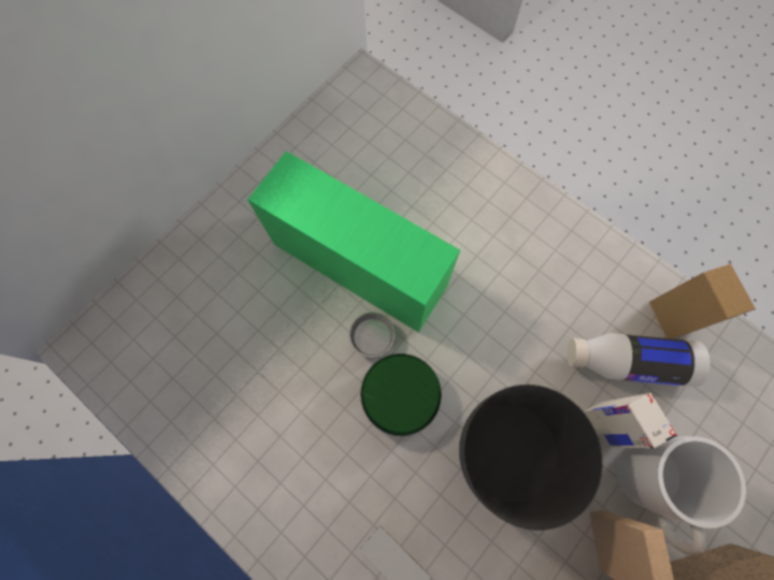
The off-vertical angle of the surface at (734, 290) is 90 deg.
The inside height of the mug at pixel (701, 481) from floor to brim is 9 cm.
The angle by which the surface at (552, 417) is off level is 76 deg.
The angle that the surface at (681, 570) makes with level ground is 90 deg.
